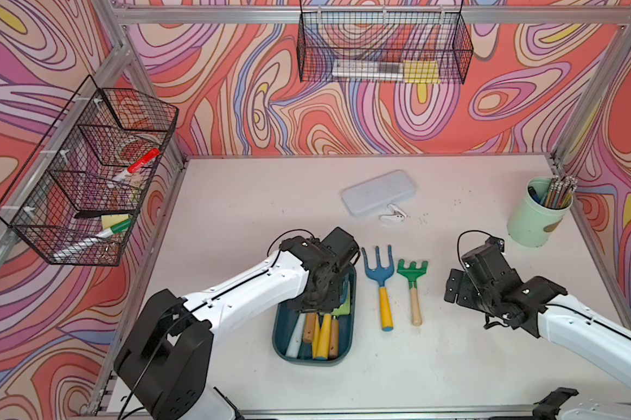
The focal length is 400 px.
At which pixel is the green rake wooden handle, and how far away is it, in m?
(413, 273), 0.974 m
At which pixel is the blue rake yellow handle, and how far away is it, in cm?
(383, 275), 97.2 cm
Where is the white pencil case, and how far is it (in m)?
(373, 194), 1.121 m
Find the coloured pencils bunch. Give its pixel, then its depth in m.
(562, 188), 0.914 m
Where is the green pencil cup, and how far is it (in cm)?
(537, 212), 92.7 cm
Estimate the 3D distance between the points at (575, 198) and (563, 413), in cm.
72.8
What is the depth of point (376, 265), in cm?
99.5
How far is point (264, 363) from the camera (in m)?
0.824
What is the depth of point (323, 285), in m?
0.630
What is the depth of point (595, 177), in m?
1.097
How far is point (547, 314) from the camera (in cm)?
56.4
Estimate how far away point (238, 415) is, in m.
0.652
